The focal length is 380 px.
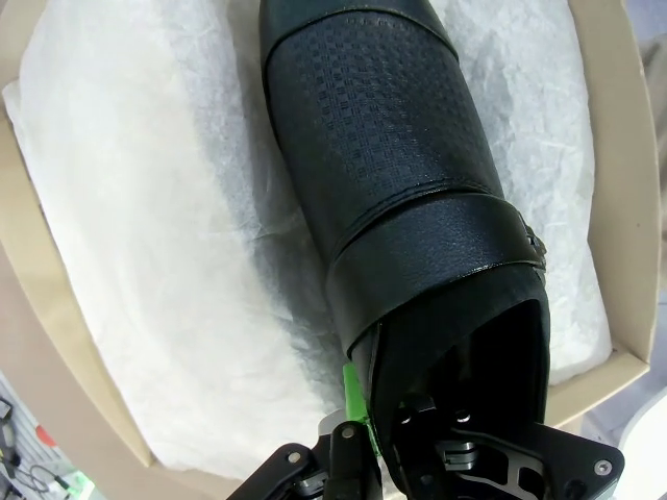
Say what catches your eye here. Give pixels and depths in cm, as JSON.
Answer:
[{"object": "shoe", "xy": [396, 167], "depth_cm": 10.1}]

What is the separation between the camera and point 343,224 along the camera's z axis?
10.9cm

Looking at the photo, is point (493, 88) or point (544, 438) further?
point (493, 88)

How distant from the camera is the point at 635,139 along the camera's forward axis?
15.6 centimetres

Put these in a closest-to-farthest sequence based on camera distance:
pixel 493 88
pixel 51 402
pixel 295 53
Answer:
pixel 295 53 < pixel 493 88 < pixel 51 402

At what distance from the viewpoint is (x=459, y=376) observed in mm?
118

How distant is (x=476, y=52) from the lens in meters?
0.15

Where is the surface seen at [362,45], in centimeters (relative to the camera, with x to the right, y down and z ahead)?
(0.7, -7.1, 10.3)

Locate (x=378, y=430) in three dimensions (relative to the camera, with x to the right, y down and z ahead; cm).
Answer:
(1.1, 4.6, 10.2)

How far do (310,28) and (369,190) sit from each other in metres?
0.06

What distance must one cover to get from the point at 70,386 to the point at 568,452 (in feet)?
1.35

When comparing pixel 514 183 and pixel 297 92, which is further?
pixel 514 183

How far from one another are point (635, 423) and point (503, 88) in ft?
1.74

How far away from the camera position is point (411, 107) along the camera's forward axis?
0.10 m

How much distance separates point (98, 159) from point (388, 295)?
184 millimetres

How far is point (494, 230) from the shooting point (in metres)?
0.10

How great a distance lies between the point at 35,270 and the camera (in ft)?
0.71

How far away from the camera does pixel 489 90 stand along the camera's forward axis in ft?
0.50
